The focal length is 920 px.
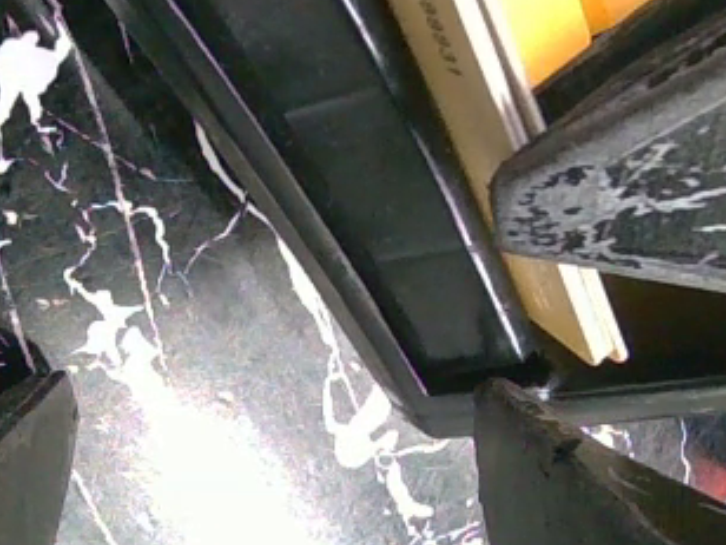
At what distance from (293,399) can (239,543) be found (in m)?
0.034

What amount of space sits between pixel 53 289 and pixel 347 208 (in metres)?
0.049

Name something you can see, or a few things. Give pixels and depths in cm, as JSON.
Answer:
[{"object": "deep black open tray", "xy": [300, 100], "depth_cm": 11.9}]

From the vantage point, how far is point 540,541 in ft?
0.370

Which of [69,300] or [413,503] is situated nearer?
[69,300]

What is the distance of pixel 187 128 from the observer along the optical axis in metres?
0.146

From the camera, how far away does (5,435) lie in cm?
10.9

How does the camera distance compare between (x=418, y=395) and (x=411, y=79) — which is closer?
(x=411, y=79)

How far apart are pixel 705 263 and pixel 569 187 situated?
0.68 inches

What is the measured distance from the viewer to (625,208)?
99mm

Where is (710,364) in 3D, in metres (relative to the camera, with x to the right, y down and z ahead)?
(0.057, 0.015, 0.158)

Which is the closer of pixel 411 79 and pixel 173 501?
pixel 411 79

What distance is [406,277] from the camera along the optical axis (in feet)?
0.462

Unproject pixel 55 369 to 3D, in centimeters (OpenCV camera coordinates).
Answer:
(-5.0, 1.6, 14.7)

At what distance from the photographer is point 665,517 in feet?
0.298

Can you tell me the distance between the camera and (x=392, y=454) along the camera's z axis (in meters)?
0.214

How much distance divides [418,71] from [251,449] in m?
0.095

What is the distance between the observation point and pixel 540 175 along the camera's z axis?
0.100 m
